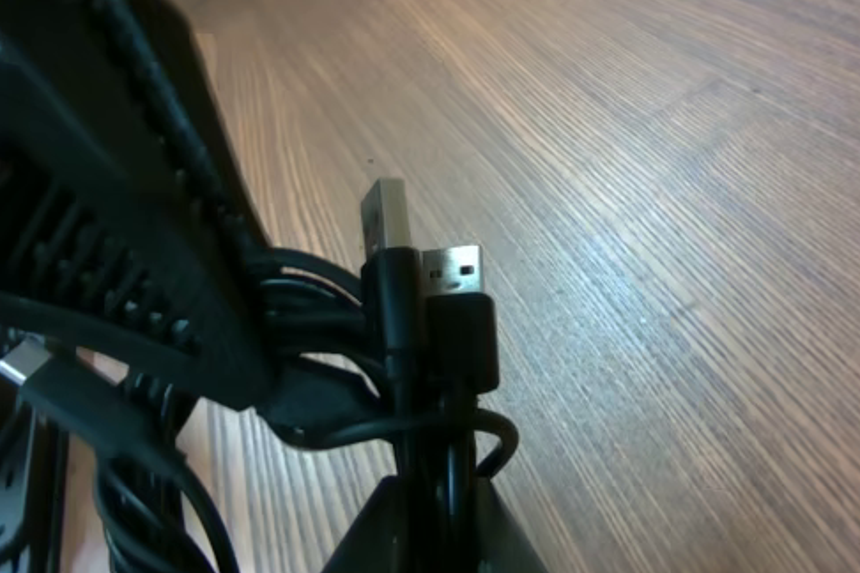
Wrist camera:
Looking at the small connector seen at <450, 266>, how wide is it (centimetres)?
approximately 1.1 cm
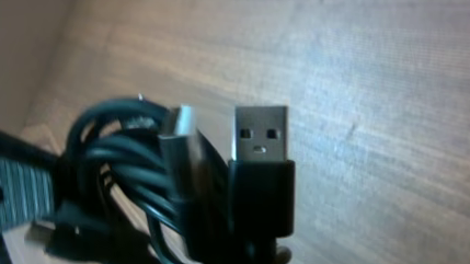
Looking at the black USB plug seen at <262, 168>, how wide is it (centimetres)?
approximately 1.5 cm
